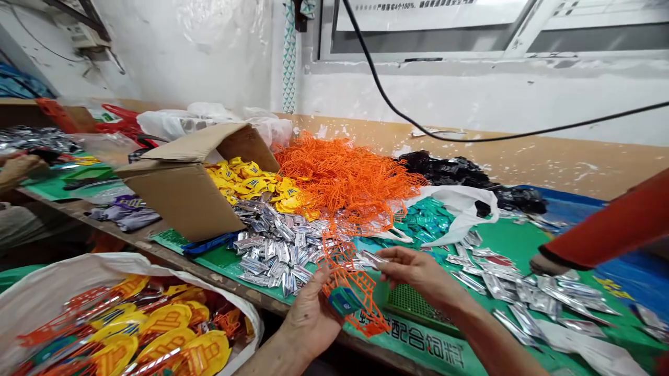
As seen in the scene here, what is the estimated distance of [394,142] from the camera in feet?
2.774

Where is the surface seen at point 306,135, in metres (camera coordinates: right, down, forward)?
(-0.094, -0.338, 0.767)

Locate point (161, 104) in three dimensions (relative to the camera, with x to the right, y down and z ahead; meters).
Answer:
(-1.209, -0.835, 1.205)

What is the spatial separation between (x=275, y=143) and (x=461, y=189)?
721 millimetres

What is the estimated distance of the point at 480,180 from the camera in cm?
65.7

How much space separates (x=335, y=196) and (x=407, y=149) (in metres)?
0.594

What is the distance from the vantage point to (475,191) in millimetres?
497

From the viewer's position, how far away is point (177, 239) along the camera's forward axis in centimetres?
40.2

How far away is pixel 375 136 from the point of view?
868 millimetres

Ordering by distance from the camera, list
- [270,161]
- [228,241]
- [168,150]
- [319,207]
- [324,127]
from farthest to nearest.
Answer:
1. [324,127]
2. [270,161]
3. [319,207]
4. [228,241]
5. [168,150]

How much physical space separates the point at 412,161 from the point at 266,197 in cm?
64.5

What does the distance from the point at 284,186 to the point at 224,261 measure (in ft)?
1.058

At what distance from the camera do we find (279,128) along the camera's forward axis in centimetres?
69.2

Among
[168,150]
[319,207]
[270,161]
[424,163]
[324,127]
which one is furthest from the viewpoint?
[324,127]

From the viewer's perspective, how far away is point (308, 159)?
0.626 metres

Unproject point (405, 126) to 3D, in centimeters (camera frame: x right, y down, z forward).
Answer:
(37.2, -40.2, 78.4)

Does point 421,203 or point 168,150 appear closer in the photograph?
point 168,150

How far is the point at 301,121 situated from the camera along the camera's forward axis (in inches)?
37.11

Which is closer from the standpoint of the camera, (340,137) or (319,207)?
(319,207)

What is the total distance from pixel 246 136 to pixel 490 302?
2.636ft

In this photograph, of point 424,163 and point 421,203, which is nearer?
point 421,203

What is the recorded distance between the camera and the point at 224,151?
57.0 centimetres

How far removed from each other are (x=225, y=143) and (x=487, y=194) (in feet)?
2.698
